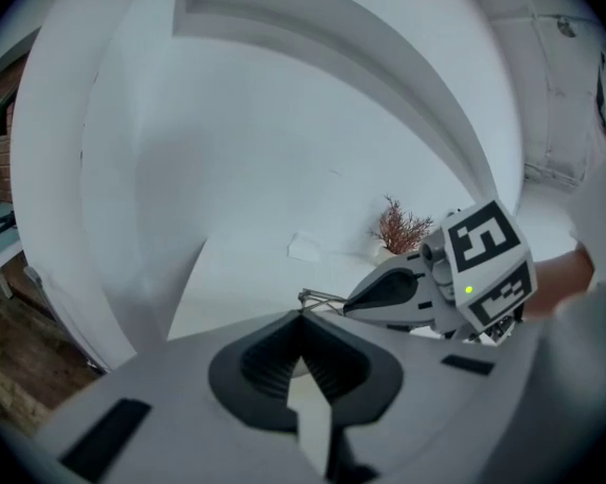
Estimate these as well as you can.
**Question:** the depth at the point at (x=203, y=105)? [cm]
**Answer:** approximately 28.1 centimetres

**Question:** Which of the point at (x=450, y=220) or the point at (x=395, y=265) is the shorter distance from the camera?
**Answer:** the point at (x=450, y=220)

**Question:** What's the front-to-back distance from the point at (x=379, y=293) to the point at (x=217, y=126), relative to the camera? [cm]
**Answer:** approximately 14.0 centimetres

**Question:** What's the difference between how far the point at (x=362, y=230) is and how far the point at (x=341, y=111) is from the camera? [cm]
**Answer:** approximately 22.3 centimetres

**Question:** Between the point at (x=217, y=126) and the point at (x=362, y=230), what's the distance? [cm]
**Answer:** approximately 59.5 centimetres

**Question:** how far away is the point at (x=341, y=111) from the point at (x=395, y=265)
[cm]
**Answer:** approximately 47.3 centimetres

